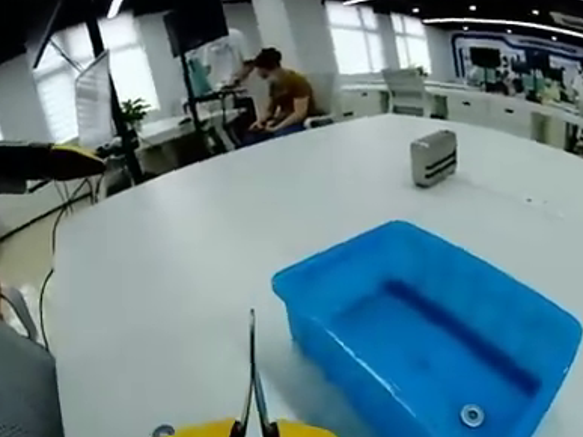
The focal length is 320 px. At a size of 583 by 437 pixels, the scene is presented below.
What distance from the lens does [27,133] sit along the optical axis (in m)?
2.928

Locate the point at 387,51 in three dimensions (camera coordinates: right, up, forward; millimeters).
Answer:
(1968, 3338, 5509)

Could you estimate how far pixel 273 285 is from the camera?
0.616ft

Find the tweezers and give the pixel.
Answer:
[250,363]

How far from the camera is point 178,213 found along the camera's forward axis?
0.468 m

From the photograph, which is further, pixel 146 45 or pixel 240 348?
pixel 146 45

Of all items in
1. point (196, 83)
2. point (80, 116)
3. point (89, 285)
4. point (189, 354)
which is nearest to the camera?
point (189, 354)

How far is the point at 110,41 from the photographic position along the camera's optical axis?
3.326m

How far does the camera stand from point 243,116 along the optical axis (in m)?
2.369

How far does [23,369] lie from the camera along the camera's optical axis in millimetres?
161

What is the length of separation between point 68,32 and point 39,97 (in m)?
0.974

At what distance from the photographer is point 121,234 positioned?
43.2cm

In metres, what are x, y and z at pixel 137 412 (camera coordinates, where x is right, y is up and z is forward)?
(-0.097, -0.123, 0.159)

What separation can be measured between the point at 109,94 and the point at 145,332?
627 millimetres

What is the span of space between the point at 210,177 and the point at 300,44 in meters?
3.756

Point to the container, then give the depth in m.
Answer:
(368, 276), 0.234 m

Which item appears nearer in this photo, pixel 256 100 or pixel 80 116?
pixel 80 116

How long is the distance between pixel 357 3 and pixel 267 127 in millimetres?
4630

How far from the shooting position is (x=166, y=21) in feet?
5.678
